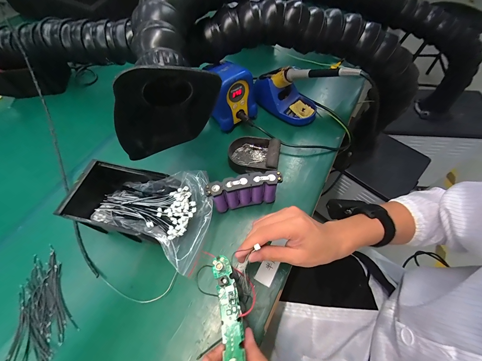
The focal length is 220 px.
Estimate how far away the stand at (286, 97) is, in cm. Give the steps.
Endpoints: (256, 102), (312, 102)
True size ~ 12.3 cm
Size in pixels = 312 - 256 = 56 px
Distance from the camera = focal length * true size / size in pixels = 220 * 12.3 / 56 = 48.3 cm
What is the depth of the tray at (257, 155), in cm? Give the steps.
Endpoints: (227, 154), (279, 154)
True size ~ 10.2 cm
Size in pixels = 279 - 227 = 52 px
Distance from the camera = focal length * true size / size in pixels = 220 * 10.2 / 52 = 43.2 cm
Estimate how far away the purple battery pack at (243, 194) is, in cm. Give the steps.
Endpoints: (207, 195), (282, 180)
True size ~ 12.7 cm
Size in pixels = sqrt((282 - 207)**2 + (195 - 180)**2) = 76 px
Distance from the camera = focal length * true size / size in pixels = 220 * 12.7 / 76 = 36.8 cm
